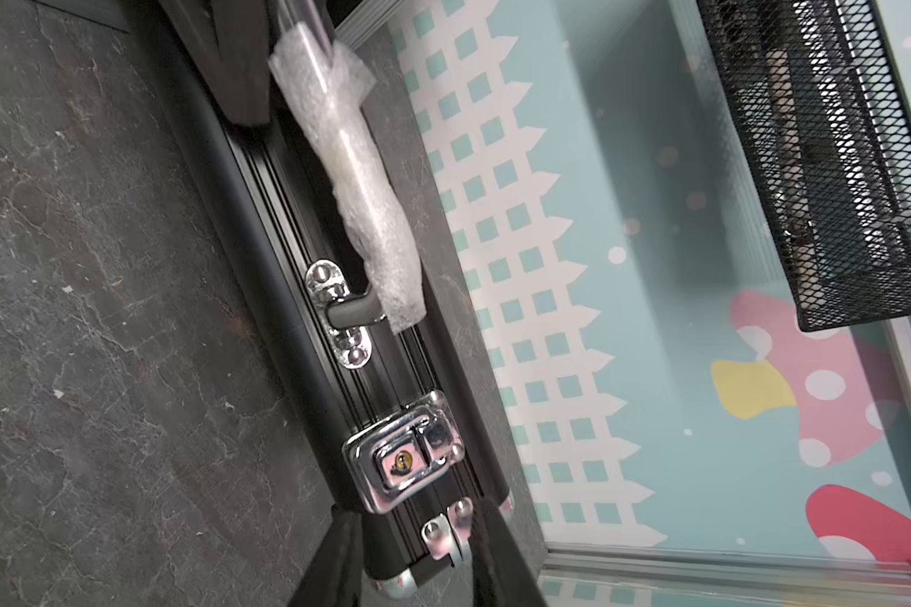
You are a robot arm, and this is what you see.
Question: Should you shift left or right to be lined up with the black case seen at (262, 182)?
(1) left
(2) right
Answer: (1) left

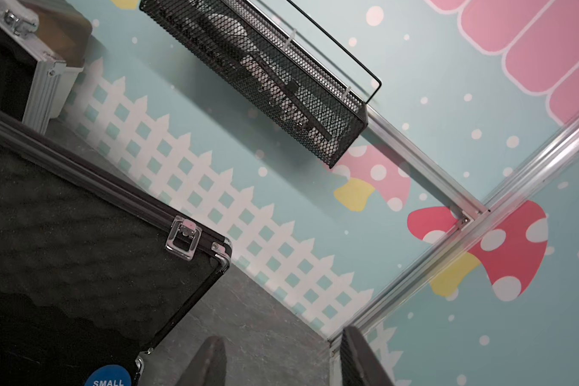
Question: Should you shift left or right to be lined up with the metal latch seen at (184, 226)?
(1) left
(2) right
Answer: (1) left

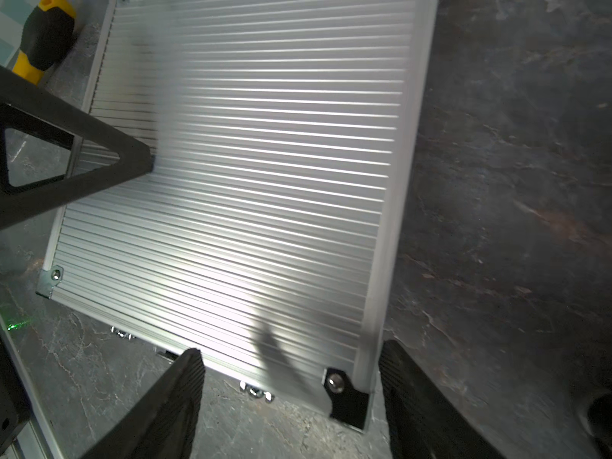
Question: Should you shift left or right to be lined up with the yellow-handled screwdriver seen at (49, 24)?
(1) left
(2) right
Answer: (1) left

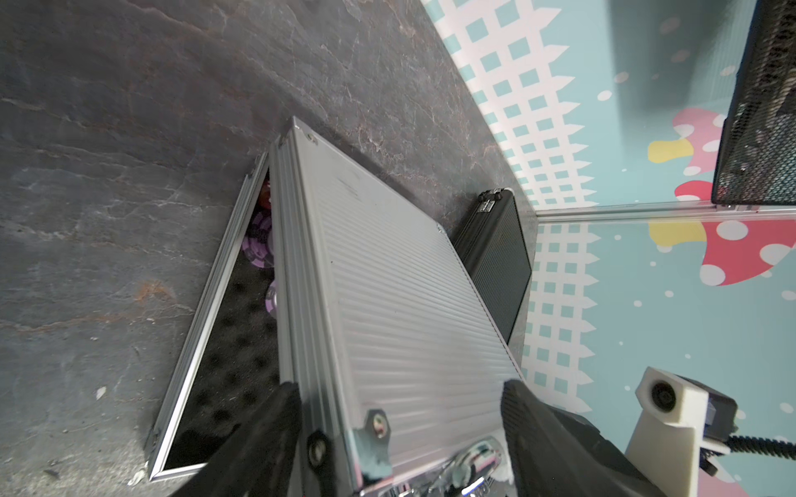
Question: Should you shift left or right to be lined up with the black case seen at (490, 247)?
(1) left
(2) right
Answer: (2) right

